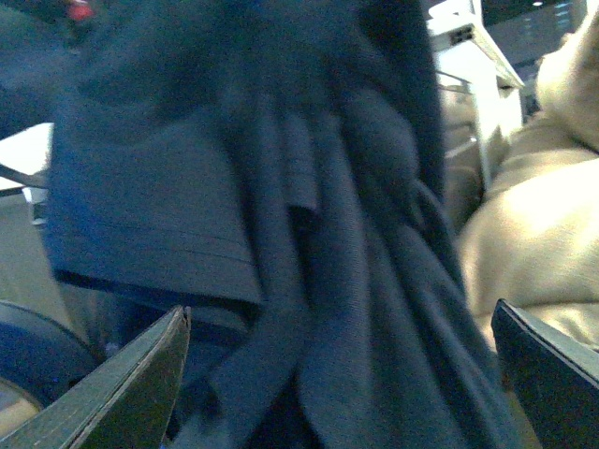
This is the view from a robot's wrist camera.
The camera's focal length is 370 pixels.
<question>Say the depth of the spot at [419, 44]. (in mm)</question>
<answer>Somewhere near 150 mm.</answer>
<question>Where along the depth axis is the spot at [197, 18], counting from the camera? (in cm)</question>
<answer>Its depth is about 15.2 cm.</answer>
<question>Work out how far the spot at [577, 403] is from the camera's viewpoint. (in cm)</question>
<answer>The spot at [577, 403] sits about 7.4 cm away.</answer>
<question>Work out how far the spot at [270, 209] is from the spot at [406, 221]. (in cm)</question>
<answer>My estimate is 6.6 cm.</answer>
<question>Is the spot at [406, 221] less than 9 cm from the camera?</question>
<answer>No</answer>
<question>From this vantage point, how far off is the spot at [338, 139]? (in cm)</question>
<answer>That's 16.3 cm.</answer>
